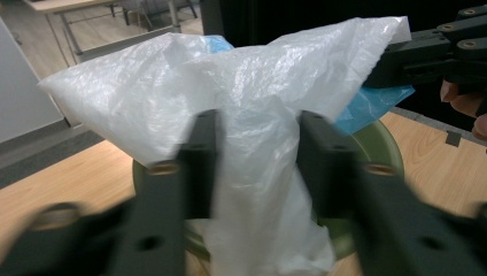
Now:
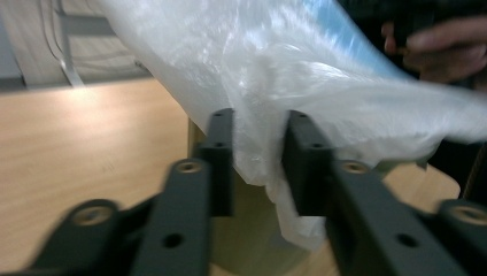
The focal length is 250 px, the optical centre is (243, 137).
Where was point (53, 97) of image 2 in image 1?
[76, 161]
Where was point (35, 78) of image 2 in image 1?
[75, 117]
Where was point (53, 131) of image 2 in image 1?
[81, 198]
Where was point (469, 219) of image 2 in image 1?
on the gripper
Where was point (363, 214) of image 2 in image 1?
on the gripper
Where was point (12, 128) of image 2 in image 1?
[49, 203]
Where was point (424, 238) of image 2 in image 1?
on the gripper
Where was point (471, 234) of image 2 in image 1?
on the gripper
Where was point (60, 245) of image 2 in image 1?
on the gripper
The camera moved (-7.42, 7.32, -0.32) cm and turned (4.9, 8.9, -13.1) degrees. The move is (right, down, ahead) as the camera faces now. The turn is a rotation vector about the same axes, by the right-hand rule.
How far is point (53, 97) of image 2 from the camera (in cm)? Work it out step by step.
Match in image 1: (76, 161)
Lens distortion: small
Corrected for the turn = (76, 161) rotated by (-4.9, -8.9, 13.1) degrees = (8, 138)
Disparity in x = 8 - 53 = -45 px
Pixels from centre = 8 - 243 = -235 px
Depth = (focal length * move right - pixels from centre * move ahead) / disparity = (250 * (-7.42) - (-235) * (-0.32)) / (-45) = (-1855 - 75.2) / (-45) = -1930.2 / (-45) = 42.9 cm
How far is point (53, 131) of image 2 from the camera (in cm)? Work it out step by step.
Match in image 1: (81, 198)
Lens distortion: small
Corrected for the turn = (81, 198) rotated by (-4.9, -8.9, 13.1) degrees = (1, 181)
Disparity in x = 1 - 53 = -52 px
Pixels from centre = 1 - 243 = -242 px
Depth = (focal length * move right - pixels from centre * move ahead) / disparity = (250 * (-7.42) - (-242) * (-0.32)) / (-52) = (-1855 - 77.44) / (-52) = -1932.44 / (-52) = 37.2 cm
